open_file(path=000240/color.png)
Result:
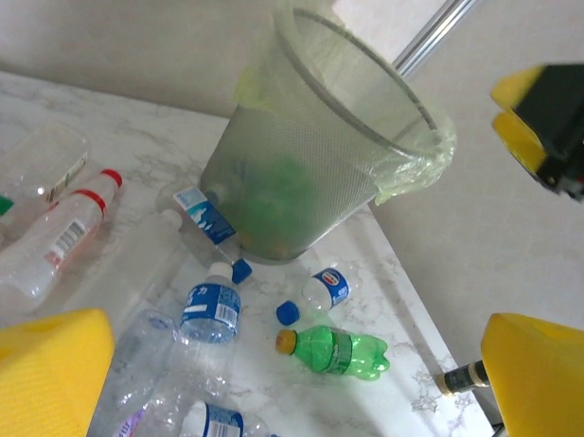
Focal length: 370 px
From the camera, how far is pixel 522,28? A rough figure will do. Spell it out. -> Sixty-eight centimetres.
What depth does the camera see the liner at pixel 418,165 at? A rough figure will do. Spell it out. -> Forty-one centimetres.
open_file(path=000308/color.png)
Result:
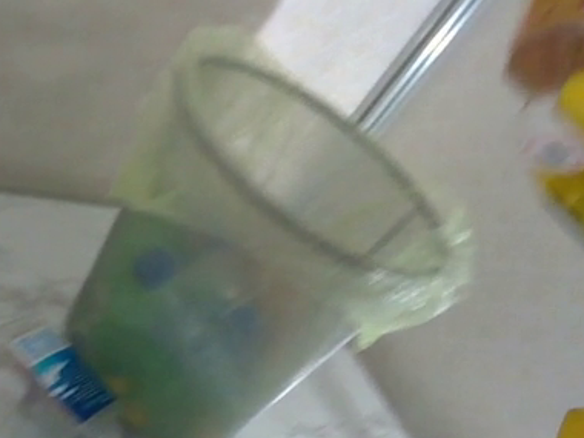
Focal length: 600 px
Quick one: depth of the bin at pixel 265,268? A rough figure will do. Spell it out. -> Forty centimetres.
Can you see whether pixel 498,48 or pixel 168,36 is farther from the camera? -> Pixel 498,48.
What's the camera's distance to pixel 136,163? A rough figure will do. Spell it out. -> Forty-three centimetres.
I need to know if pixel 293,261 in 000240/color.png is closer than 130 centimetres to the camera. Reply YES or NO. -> YES.
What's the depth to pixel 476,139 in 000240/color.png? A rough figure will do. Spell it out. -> Seventy-four centimetres.
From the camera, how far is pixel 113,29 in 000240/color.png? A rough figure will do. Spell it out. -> Fifty-four centimetres.
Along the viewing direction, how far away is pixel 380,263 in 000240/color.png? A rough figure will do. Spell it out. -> Seventy-six centimetres.
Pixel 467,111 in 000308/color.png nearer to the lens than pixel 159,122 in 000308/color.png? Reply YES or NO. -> NO.
